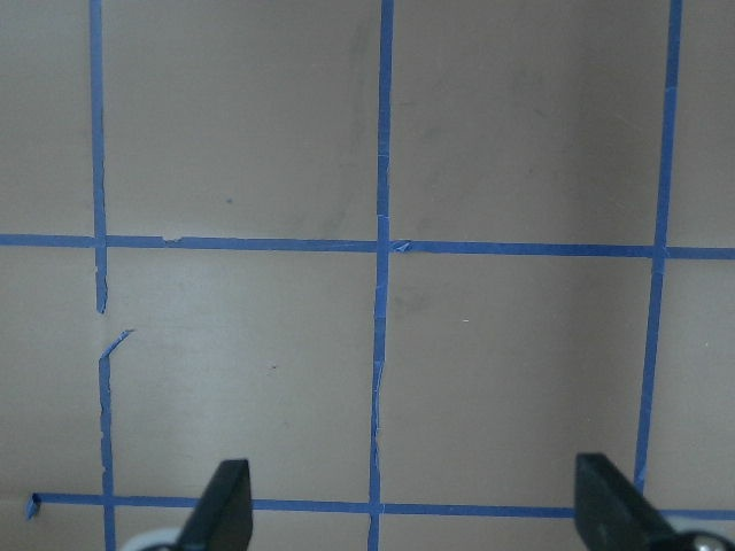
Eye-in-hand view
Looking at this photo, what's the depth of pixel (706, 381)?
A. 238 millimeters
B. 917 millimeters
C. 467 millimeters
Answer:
C. 467 millimeters
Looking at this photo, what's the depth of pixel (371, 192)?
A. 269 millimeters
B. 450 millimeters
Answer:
B. 450 millimeters
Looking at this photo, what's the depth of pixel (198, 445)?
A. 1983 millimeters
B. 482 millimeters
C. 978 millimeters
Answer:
B. 482 millimeters
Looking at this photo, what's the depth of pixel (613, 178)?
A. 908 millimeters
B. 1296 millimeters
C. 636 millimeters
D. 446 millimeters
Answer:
D. 446 millimeters
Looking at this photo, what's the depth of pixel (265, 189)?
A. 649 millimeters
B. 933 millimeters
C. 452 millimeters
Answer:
C. 452 millimeters
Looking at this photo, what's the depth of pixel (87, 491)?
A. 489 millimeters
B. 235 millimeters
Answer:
A. 489 millimeters
